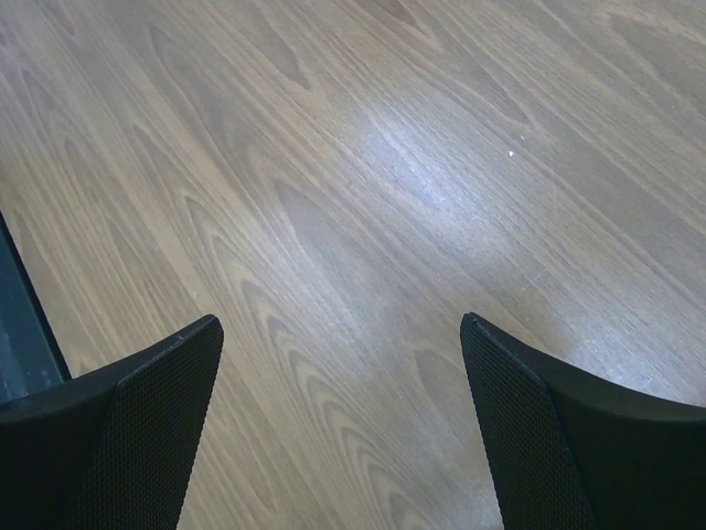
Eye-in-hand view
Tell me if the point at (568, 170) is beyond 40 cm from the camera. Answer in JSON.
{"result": false}
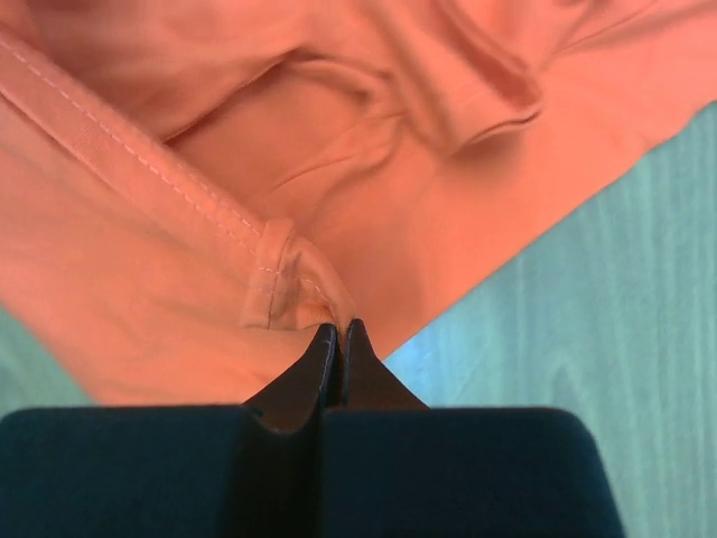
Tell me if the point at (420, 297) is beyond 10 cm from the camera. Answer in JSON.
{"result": true}
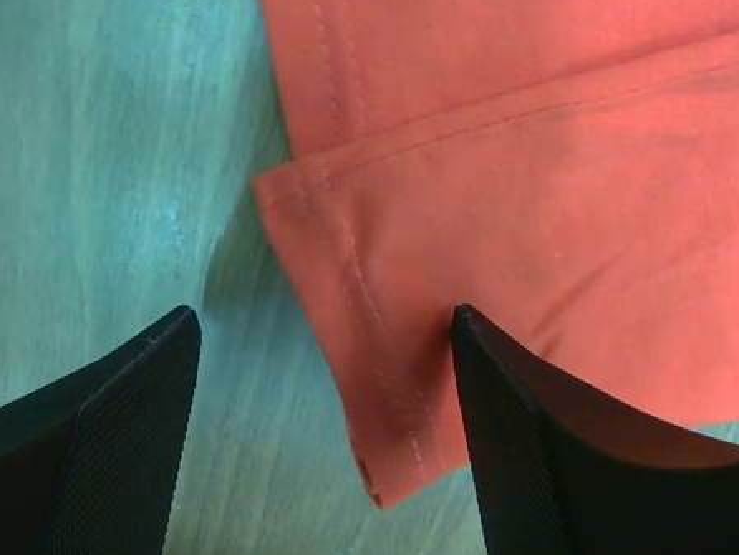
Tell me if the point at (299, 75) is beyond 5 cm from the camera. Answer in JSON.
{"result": true}
